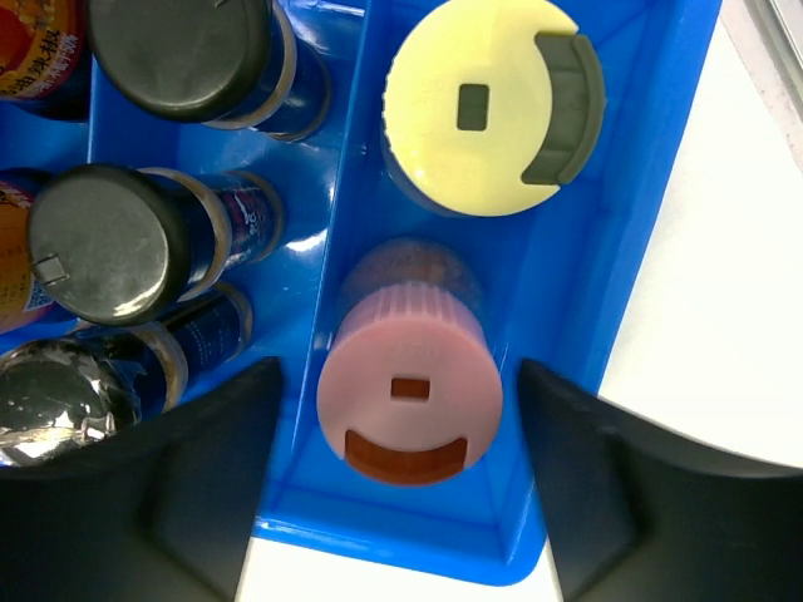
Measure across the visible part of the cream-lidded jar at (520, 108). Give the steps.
Real span ≈ 4.6 cm
Edge pixels: (383, 108), (602, 108)
Span in the image = 602 - 383 = 219 px
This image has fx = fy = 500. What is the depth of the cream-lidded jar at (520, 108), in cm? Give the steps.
Depth = focal length · real span / span in the image = 500 · 4.6 / 219 = 10.5 cm
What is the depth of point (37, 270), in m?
0.12
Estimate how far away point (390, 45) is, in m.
0.19
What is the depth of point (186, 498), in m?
0.09
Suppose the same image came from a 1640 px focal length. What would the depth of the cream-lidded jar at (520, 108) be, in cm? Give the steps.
Depth = focal length · real span / span in the image = 1640 · 4.6 / 219 = 34.4 cm
